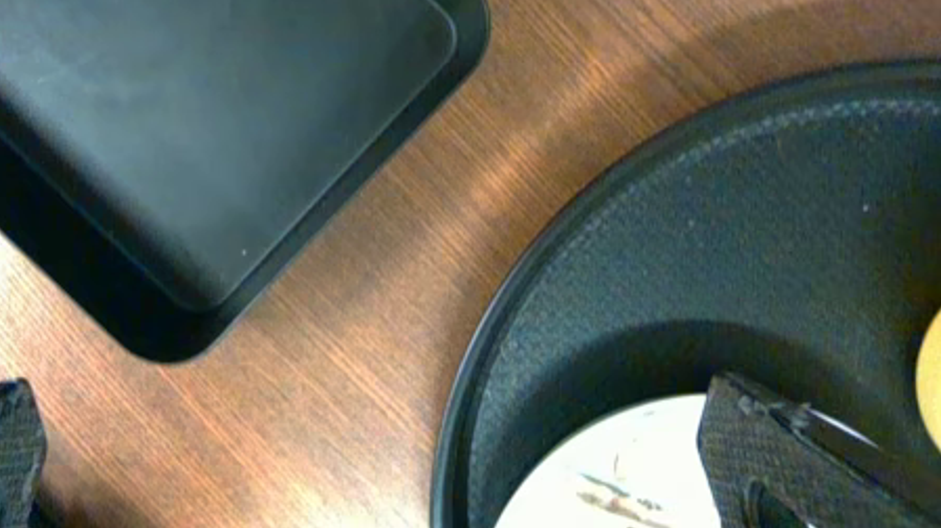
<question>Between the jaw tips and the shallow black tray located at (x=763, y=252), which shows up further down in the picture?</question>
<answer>the jaw tips</answer>
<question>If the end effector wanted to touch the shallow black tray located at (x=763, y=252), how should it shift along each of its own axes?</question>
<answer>right 0.158m; down 0.078m; forward 0.162m</answer>
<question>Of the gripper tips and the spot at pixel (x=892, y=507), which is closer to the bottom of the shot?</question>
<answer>the spot at pixel (x=892, y=507)</answer>
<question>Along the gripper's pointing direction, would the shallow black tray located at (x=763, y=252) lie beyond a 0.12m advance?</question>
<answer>yep</answer>
